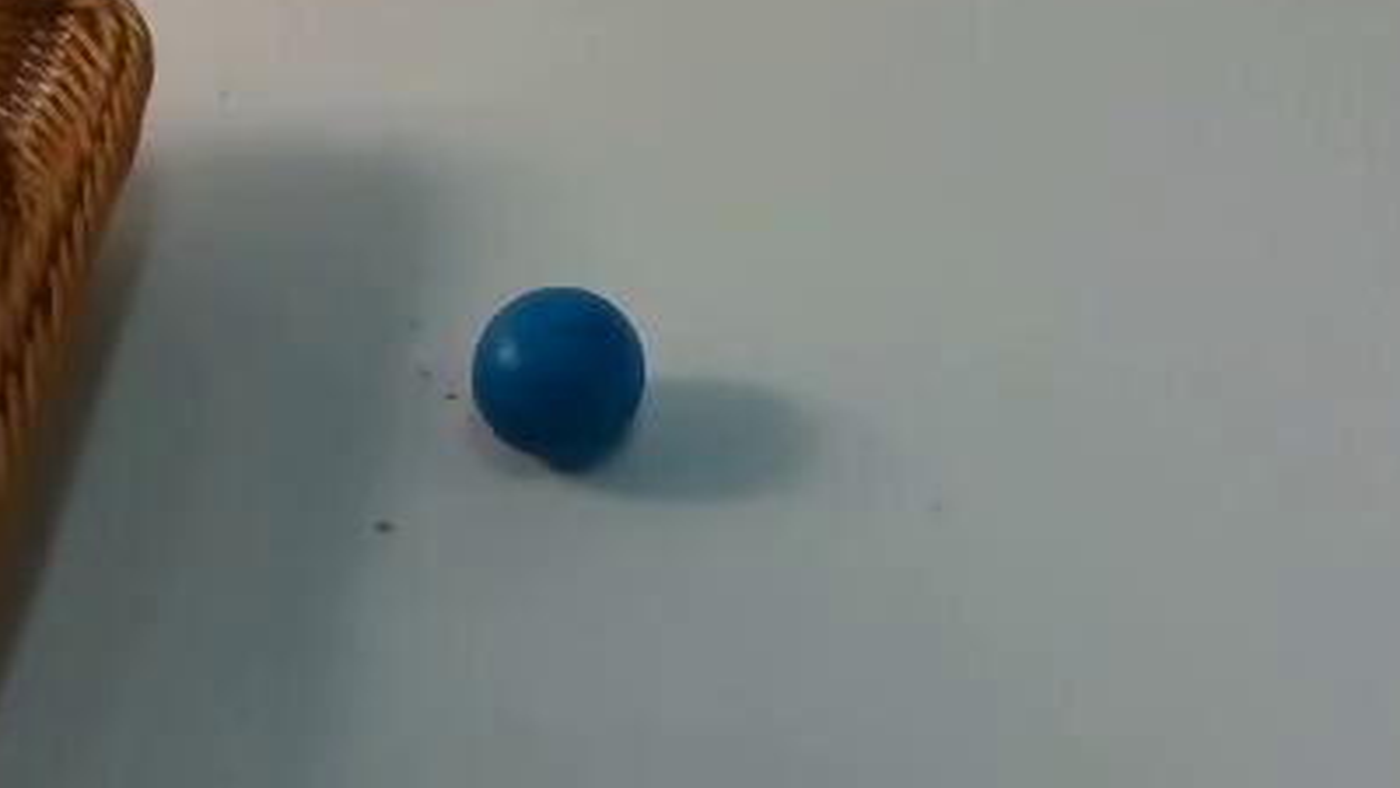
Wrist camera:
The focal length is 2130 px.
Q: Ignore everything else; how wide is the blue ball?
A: 41 mm
